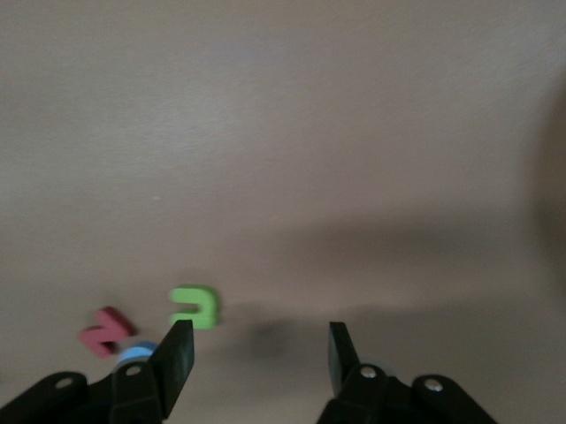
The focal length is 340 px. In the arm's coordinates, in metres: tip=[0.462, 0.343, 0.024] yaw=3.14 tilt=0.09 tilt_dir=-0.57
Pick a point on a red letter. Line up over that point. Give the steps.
Red letter: pixel (106, 329)
Spot straight below the gripper: (269, 314)
Gap right in the picture: about -0.093 m
Gap up in the picture: about -0.008 m
Picture right, in the arm's axes = (cos(yaw), sin(yaw)) = (cos(3.14), sin(3.14)) = (-1.000, 0.002)
Picture up, in the arm's axes = (-sin(yaw), cos(yaw)) = (-0.002, -1.000)
Move = gap right * picture right + gap up * picture up = -0.093 * (-1.000, 0.002) + (-0.008) * (-0.002, -1.000) = (0.093, 0.008) m
Target = tip + move = (0.462, 0.343) + (0.093, 0.008) = (0.555, 0.351) m
Distance to move = sqrt(0.093^2 + 0.008^2) = 0.093 m
Lined up already (within 0.02 m)? 0.093 >= 0.02, so no
